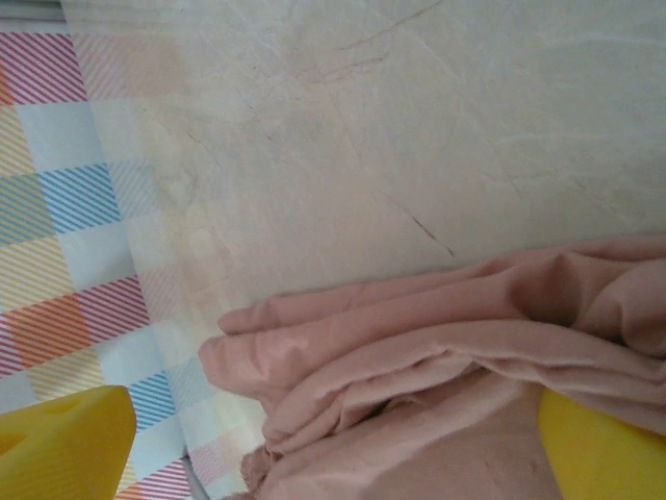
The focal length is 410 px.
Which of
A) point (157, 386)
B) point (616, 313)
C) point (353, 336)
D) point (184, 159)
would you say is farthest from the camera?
point (157, 386)

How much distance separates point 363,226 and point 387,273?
0.02 meters

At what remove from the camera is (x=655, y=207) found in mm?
77

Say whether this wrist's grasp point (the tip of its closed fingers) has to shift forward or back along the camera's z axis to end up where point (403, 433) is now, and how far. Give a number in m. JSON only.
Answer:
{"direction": "forward", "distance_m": 0.034}

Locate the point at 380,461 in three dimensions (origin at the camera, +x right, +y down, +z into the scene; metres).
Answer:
(0.017, 0.070, 0.136)

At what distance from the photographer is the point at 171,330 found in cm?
47.6

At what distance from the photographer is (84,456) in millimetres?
77

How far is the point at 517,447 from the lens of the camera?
0.371ft

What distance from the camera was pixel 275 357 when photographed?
17.1cm

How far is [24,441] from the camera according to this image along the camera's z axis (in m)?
0.07

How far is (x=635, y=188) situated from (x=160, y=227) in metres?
0.37

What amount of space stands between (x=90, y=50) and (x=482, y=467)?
0.49 meters

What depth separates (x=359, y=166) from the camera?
0.14 m

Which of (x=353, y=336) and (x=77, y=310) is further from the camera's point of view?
(x=77, y=310)

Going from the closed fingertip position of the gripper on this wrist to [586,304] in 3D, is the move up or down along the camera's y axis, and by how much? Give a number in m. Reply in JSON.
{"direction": "up", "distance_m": 0.024}

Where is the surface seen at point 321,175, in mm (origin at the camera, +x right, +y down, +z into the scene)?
(-3, -29, 159)

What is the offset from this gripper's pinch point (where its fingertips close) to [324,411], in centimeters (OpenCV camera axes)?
(-0.3, 2.4, 5.6)

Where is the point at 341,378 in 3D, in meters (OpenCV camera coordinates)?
(0.005, 0.043, 0.137)

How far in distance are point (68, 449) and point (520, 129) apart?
112 millimetres

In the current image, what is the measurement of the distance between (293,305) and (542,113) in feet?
0.41

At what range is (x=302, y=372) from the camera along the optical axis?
16.4 cm

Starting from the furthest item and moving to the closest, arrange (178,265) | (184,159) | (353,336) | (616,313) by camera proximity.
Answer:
(178,265) > (184,159) > (353,336) > (616,313)

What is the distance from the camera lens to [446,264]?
0.12m

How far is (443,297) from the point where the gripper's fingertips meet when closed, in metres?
0.04

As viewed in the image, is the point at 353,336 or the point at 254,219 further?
the point at 254,219

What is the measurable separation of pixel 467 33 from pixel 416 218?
0.05 m
